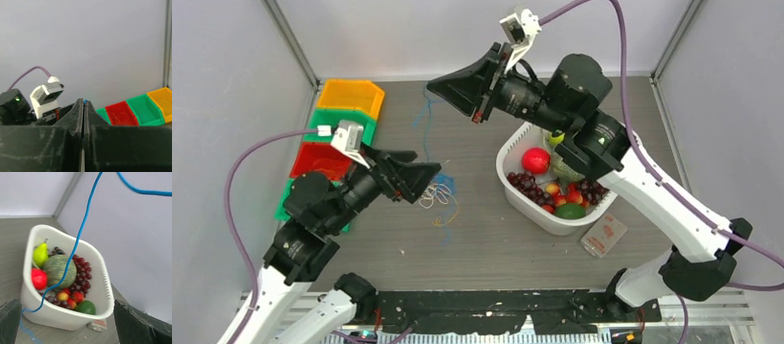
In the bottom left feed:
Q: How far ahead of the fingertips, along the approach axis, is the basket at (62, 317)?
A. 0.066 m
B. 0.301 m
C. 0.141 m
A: C. 0.141 m
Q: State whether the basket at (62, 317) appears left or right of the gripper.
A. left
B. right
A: A. left
